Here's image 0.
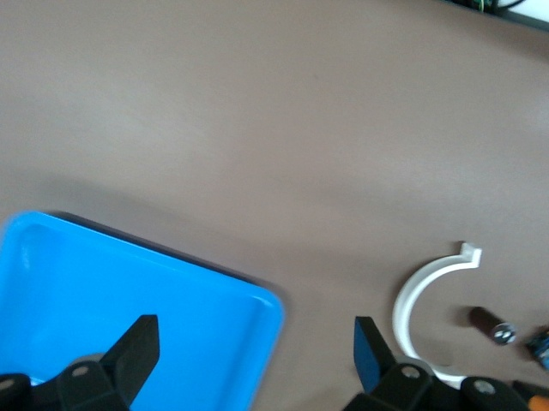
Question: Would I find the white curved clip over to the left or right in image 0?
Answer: right

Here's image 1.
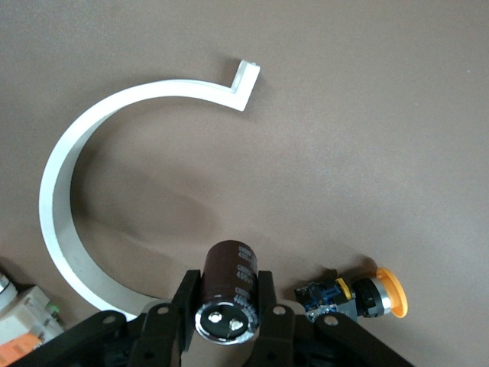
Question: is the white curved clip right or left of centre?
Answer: left

